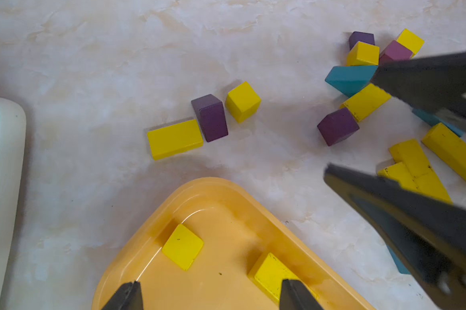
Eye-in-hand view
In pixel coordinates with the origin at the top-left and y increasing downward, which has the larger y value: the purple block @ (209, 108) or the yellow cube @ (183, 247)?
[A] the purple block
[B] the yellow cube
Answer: [B]
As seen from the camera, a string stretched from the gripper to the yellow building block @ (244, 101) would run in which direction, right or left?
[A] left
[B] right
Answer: [B]
